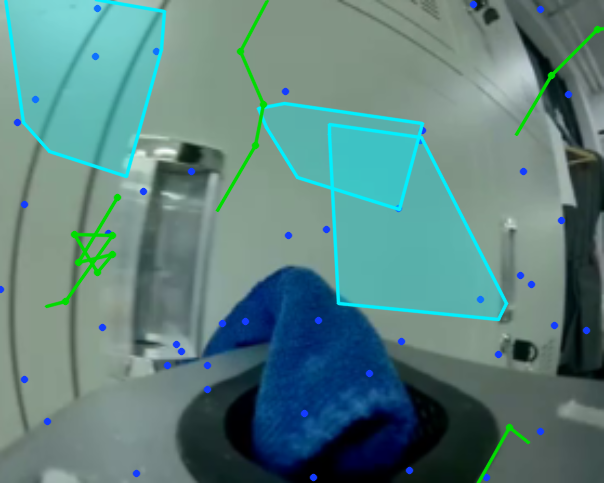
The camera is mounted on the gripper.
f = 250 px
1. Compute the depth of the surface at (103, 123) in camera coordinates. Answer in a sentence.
It's about 8.7 cm away.
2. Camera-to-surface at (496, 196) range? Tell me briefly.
Approximately 20.2 cm.
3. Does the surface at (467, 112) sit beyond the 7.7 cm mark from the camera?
yes
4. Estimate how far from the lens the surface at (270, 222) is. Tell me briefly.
About 11.6 cm.
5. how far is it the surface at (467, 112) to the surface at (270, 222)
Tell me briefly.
About 21.9 cm.
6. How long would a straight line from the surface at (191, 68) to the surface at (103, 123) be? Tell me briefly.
About 4.9 cm.
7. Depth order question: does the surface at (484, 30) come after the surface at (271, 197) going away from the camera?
yes
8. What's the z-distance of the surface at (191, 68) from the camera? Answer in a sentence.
I'd say 10.1 cm.
